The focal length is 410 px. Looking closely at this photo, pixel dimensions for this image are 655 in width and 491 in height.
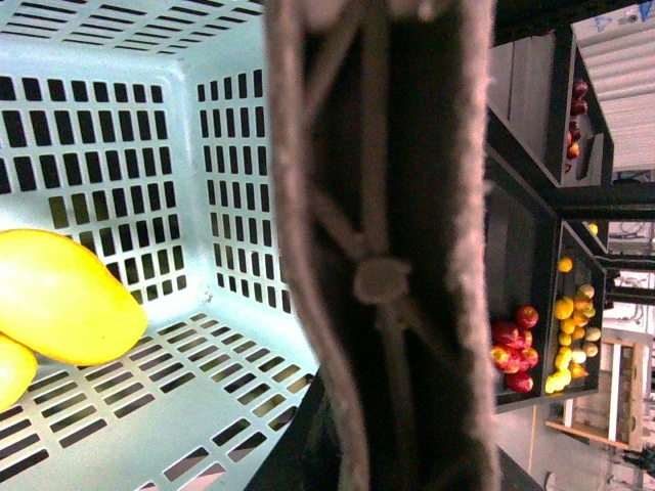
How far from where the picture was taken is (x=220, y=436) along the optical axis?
237mm

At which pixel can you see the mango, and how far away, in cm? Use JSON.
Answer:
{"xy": [62, 296], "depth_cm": 22.2}

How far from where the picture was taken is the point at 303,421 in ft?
0.32

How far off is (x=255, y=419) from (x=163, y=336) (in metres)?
0.12

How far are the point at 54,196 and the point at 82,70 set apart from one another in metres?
0.08

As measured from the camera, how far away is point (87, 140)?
275 millimetres

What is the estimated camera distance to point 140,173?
0.30m

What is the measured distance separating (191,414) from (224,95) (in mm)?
218

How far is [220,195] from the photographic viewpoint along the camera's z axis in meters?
0.33

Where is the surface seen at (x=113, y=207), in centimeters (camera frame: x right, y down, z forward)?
(-15.5, -3.2, 29.5)

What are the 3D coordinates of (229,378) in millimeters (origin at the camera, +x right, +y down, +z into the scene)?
(-67, 88, 279)

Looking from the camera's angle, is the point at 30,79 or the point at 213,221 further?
the point at 213,221

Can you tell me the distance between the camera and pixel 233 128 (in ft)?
1.00

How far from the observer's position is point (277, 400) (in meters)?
0.27

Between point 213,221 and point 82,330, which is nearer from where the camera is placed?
point 82,330

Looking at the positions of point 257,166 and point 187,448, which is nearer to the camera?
point 187,448

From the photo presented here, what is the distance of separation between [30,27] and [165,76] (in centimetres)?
8.8

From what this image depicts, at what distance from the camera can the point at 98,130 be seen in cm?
27.8
